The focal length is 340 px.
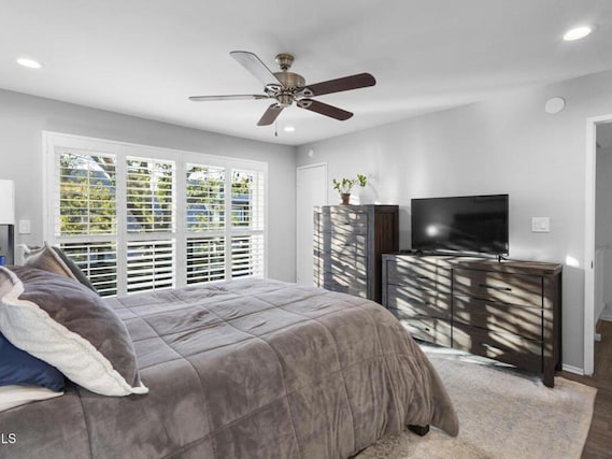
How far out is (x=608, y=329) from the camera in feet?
13.1

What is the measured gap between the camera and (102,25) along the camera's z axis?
2148 mm

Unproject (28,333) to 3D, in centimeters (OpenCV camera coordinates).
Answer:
(-81, 31, 101)

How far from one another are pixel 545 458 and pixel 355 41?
9.24ft

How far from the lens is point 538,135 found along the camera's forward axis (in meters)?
3.10

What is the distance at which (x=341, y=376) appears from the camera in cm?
171

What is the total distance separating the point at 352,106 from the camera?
3.66 metres

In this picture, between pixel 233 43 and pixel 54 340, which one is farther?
pixel 233 43

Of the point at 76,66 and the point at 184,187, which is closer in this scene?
the point at 76,66

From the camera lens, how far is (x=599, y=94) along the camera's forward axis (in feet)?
9.06

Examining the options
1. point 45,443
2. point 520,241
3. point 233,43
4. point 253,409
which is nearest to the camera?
point 45,443

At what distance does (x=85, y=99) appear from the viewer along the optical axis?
3.48 m

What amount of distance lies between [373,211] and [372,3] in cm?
231

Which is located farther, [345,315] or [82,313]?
[345,315]

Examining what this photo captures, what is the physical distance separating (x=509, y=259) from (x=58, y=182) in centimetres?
461

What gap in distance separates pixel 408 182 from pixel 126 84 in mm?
3170

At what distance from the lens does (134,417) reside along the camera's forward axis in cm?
110

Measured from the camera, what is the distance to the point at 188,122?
4.24m

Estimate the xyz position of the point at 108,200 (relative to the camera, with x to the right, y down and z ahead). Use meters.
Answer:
(-2.20, -0.32, 3.78)

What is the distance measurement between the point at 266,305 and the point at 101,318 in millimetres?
1056

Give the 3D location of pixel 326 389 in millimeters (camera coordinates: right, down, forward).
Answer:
(100, 775, 1621)

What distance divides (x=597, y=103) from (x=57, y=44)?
4210mm

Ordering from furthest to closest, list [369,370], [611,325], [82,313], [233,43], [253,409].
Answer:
[611,325] > [233,43] > [369,370] > [253,409] > [82,313]
